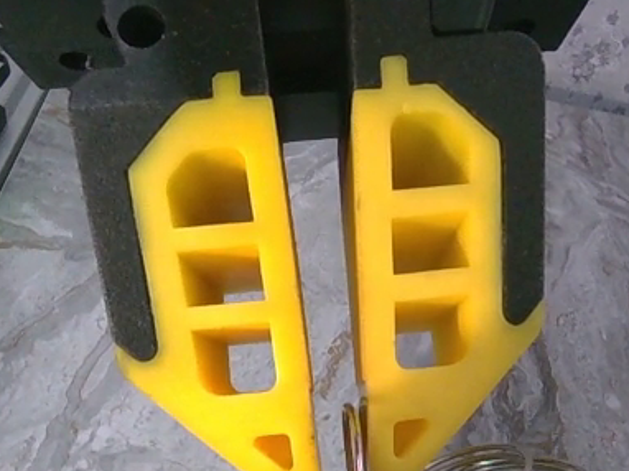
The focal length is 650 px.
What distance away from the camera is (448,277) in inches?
3.51

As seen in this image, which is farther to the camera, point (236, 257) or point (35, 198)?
point (35, 198)

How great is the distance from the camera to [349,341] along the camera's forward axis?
358mm

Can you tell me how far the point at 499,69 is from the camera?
0.087 m

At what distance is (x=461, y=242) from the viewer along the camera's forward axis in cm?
9.1

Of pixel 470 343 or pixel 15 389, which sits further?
pixel 15 389

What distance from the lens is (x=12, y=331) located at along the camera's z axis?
32.2 centimetres

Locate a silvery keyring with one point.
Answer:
[354,440]

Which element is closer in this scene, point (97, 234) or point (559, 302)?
point (97, 234)

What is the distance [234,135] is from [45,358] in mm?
266

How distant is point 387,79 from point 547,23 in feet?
0.161

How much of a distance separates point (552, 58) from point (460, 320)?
25.26 inches

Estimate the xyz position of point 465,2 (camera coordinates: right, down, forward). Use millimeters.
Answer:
(20, -31, 87)

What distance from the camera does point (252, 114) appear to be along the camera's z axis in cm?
8.7

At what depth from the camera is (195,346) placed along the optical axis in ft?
0.293

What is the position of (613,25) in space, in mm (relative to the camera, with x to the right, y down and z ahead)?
(299, -210, 636)

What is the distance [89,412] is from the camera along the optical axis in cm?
29.7

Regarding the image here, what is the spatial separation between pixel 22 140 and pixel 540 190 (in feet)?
1.340
